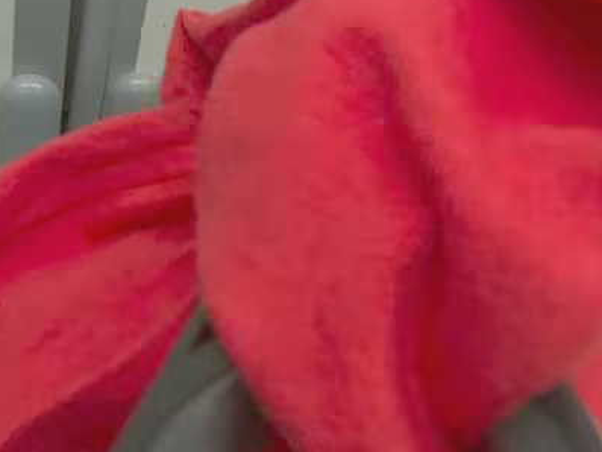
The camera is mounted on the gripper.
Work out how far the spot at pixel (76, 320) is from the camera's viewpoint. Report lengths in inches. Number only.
5
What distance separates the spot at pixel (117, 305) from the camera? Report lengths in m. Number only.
0.13
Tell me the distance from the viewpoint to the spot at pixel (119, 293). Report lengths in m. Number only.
0.13
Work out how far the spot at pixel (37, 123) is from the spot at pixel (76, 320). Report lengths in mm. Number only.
386
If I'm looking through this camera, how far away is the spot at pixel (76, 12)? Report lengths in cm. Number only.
46
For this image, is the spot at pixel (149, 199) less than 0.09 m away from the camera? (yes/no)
No
